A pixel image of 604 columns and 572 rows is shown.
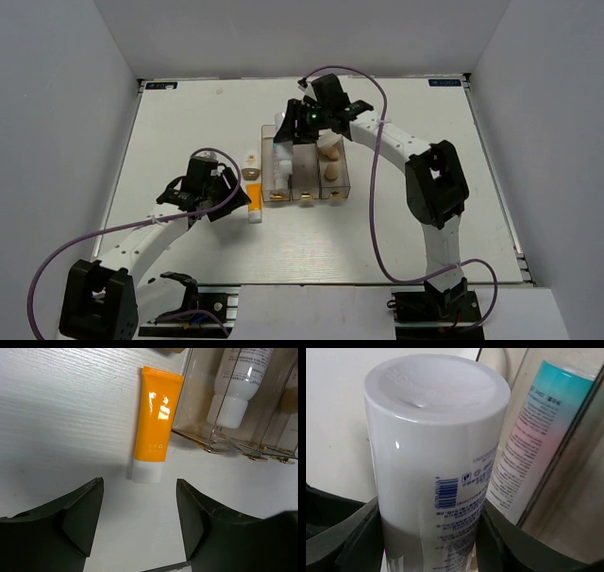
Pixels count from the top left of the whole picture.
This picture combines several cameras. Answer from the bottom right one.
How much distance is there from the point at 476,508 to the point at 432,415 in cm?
4.5

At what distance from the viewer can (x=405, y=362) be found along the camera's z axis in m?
0.104

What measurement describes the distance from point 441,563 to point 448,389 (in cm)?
7.0

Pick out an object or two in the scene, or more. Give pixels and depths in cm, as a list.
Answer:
- pink-blue gradient (536,435): 19.8 cm
- plain white tube (437,465): 8.8 cm

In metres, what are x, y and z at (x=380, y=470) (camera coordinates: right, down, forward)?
(-0.025, 0.004, 0.099)

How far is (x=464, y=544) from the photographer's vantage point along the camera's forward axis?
0.120m

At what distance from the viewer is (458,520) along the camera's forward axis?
10.7cm

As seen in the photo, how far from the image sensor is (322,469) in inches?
21.13

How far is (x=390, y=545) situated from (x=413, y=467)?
0.051 metres

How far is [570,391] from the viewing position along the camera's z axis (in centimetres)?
18.0

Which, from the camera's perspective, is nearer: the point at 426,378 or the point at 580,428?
the point at 426,378

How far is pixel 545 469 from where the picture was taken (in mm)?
203

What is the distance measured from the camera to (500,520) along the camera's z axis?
0.110m

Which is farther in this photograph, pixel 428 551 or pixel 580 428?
pixel 580 428

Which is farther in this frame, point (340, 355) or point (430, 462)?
point (340, 355)

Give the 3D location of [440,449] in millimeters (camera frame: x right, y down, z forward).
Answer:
(-4, -3, 84)

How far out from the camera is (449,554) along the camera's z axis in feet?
0.391

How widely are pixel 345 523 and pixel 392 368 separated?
0.183ft
